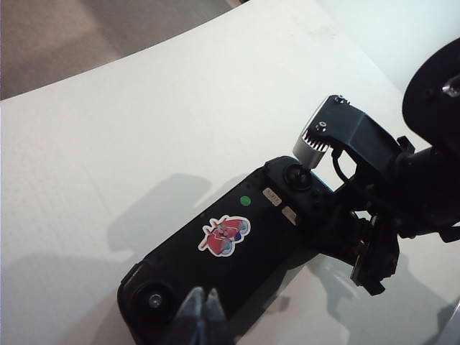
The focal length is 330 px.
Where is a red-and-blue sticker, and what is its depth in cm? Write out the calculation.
Pixel: (227, 231)
Edge pixels: (202, 230), (242, 240)
Span in pixels = √((242 - 202)² + (240 - 230)²) = 41 px
Physical span ≈ 3.7 cm
Distance from the camera = focal length · physical span / span in pixels = 330 · 3.7 / 41 = 29.8 cm
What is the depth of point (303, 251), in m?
0.320
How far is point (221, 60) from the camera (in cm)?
41.3
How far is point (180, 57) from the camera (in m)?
0.392
